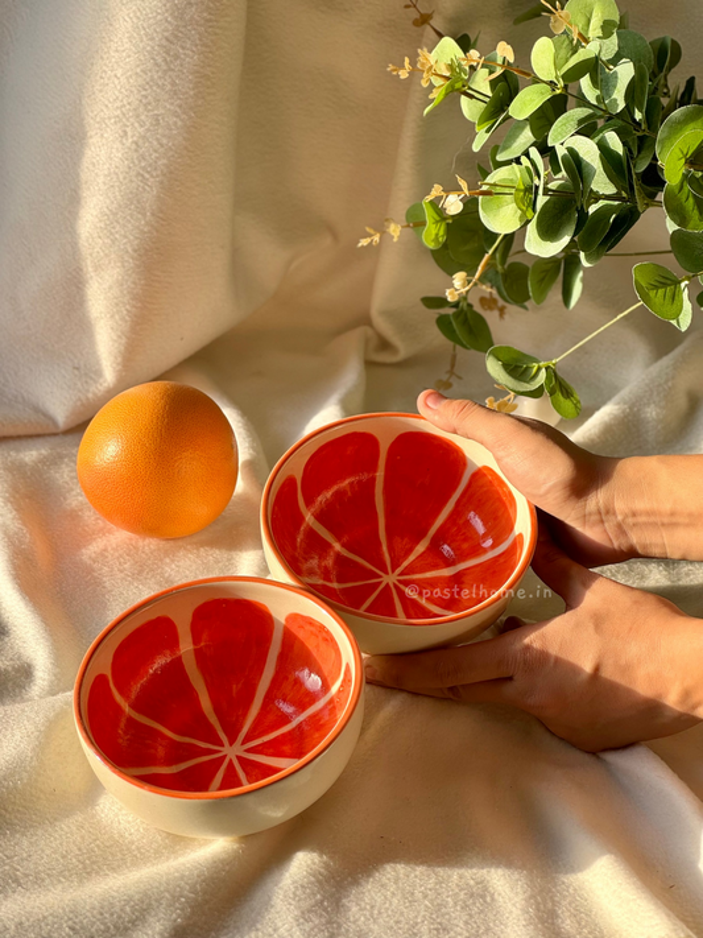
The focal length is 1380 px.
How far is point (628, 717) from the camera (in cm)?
66.5
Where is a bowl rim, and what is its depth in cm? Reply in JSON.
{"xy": [242, 789], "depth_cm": 57.8}
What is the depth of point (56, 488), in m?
0.792
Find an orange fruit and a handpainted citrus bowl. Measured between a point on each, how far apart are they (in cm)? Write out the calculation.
Orange fruit: at (158, 461), depth ≈ 71.8 cm
Handpainted citrus bowl: at (222, 706), depth ≈ 68.2 cm
Offset in the image plane ≈ 12.7 cm
Depth offset = 71.8 - 68.2 = 3.6 cm
Straight-line distance = √(offset in the image plane² + depth offset²) = √(12.7² + 3.6²) = 13.2 cm
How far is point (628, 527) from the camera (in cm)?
74.0
